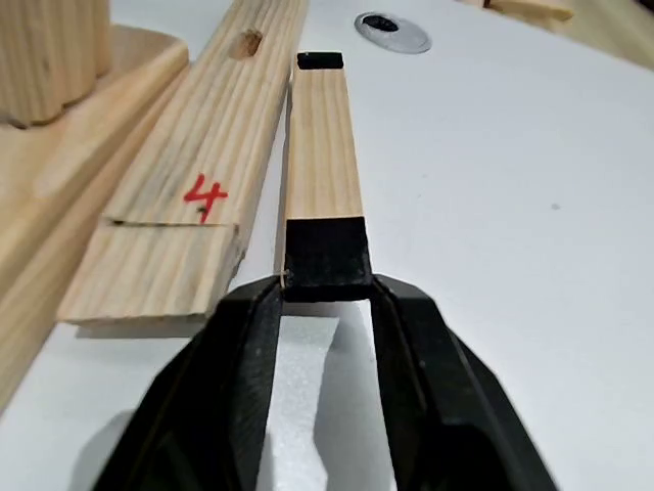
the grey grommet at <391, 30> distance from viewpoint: 24.4 centimetres
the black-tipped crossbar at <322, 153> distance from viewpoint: 13.3 centimetres
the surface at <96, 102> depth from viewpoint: 12.6 centimetres
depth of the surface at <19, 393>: 8.4 centimetres
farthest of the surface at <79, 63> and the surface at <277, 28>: the surface at <277, 28>
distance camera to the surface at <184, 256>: 9.5 centimetres
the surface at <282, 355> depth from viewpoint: 10.0 centimetres
